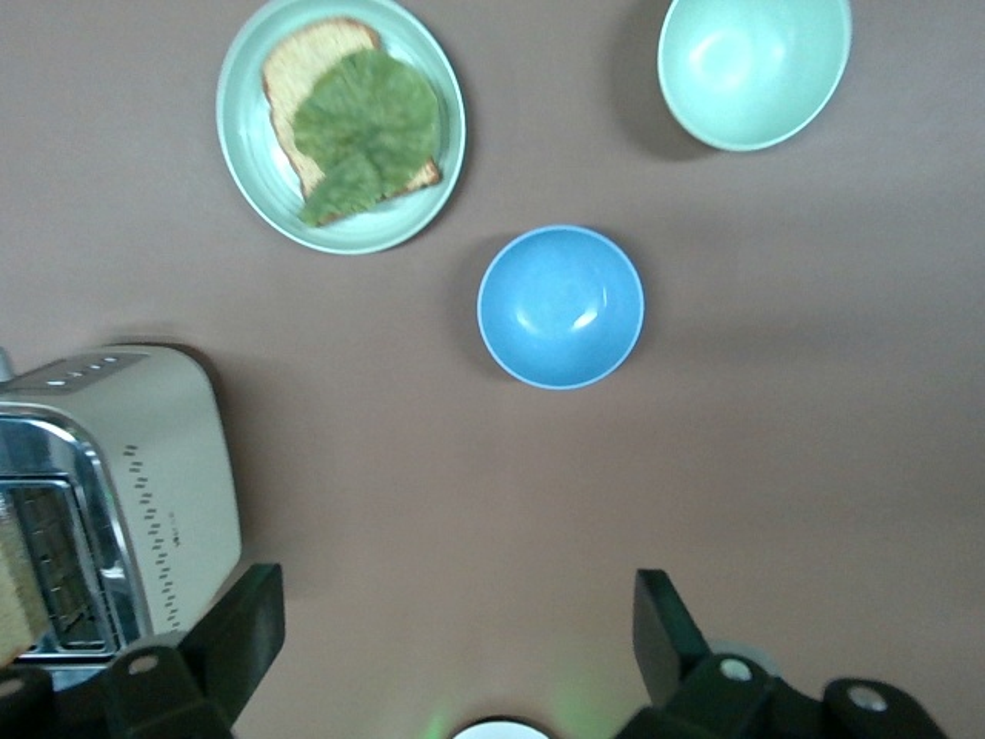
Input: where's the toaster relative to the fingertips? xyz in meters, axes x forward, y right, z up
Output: (0.255, -0.259, -0.020)
